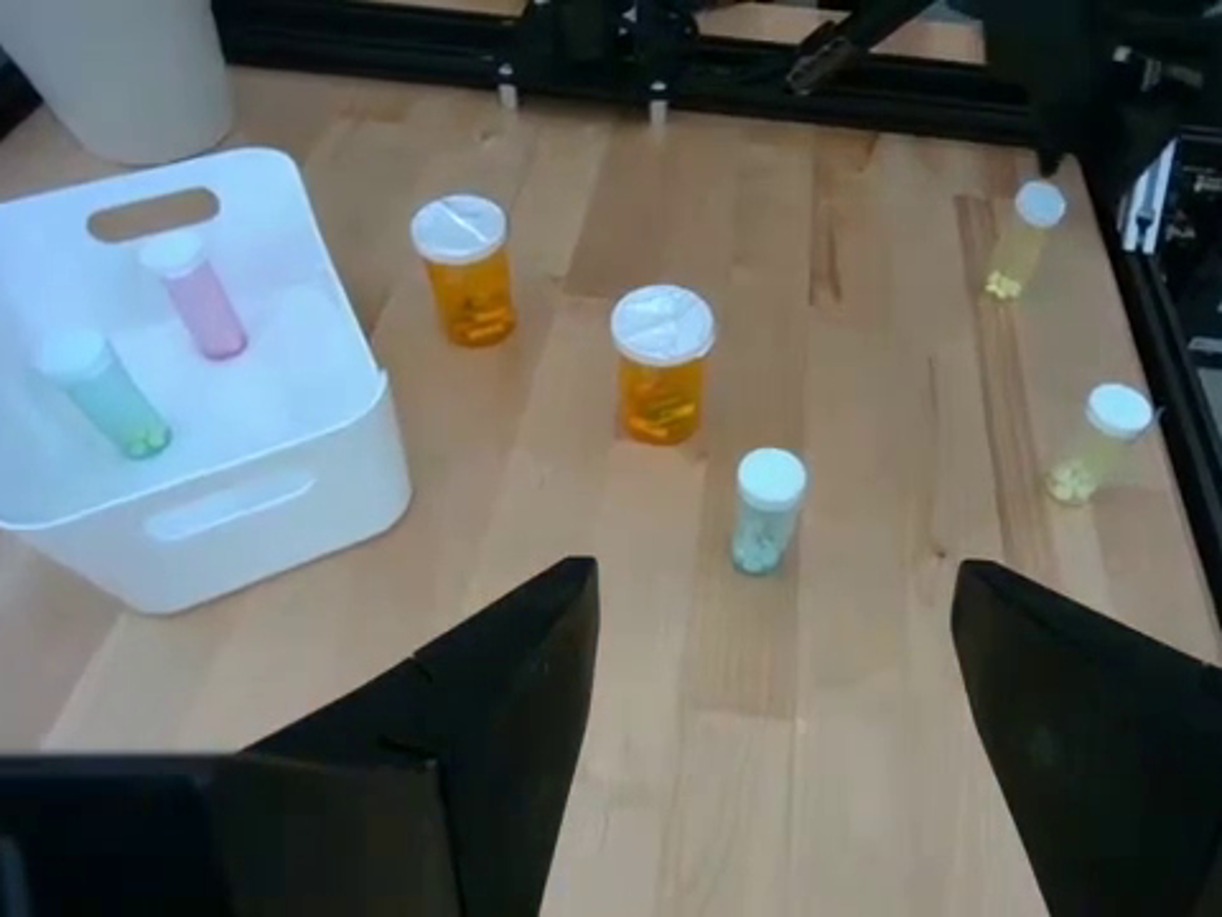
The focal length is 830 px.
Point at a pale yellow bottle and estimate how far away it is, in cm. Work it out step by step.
Position in the image: (1039, 202)
Opposite edges: (1002, 298), (1048, 185)
Size in the image = √((1048 − 1002)² + (298 − 185)²) = 122 px
Physical size ≈ 7.0 cm
Distance from the camera = focal length × physical size ÷ size in the image = 830 × 7.0 ÷ 122 = 47.6 cm
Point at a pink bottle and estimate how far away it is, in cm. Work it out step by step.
Position in the image: (174, 253)
Opposite edges: (163, 236), (225, 359)
Size in the image = √((225 − 163)² + (359 − 236)²) = 138 px
Physical size ≈ 6.5 cm
Distance from the camera = focal length × physical size ÷ size in the image = 830 × 6.5 ÷ 138 = 39.1 cm
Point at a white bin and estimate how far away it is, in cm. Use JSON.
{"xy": [276, 485], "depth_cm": 31.0}
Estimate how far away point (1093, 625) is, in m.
0.086
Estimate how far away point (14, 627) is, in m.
0.332
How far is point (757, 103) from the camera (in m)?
0.584
